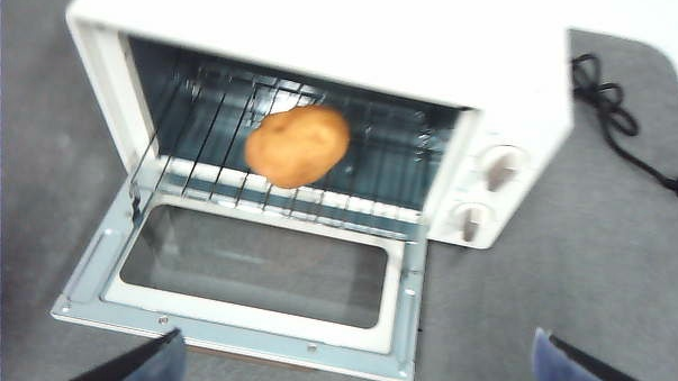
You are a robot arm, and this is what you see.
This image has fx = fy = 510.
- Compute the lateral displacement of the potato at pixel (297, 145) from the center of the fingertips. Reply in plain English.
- The sideways correction needed to align the end effector with the potato at pixel (297, 145) is 56 millimeters left.
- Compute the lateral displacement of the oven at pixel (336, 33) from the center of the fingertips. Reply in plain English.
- The sideways correction needed to align the end effector with the oven at pixel (336, 33) is 22 millimeters left.
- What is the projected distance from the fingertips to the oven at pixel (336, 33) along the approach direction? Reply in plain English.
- Along the tool axis, the oven at pixel (336, 33) sits beyond the tool tip by 283 millimeters.
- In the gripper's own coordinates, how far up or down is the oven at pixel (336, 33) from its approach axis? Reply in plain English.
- The TCP, moving up or down in the end effector's frame to center on the oven at pixel (336, 33), needs to go 82 millimeters up.
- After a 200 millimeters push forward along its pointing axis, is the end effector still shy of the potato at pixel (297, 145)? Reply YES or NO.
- YES.
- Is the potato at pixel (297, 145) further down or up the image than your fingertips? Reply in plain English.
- In the image, the potato at pixel (297, 145) appears further up.
